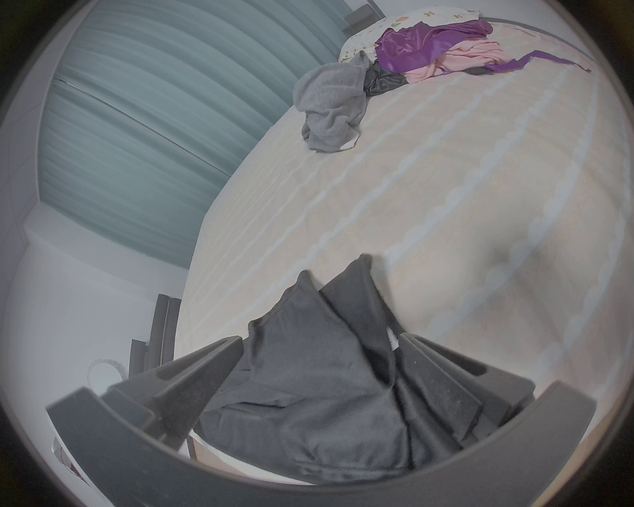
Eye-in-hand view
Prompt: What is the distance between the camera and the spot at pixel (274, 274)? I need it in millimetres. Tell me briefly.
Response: Looks like 274 mm.

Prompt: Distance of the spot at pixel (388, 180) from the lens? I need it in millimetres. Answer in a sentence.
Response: It's about 192 mm away.

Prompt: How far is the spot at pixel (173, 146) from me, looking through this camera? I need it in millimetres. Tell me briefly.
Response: About 999 mm from the camera.

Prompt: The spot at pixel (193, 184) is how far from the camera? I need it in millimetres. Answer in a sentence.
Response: It's about 1318 mm away.

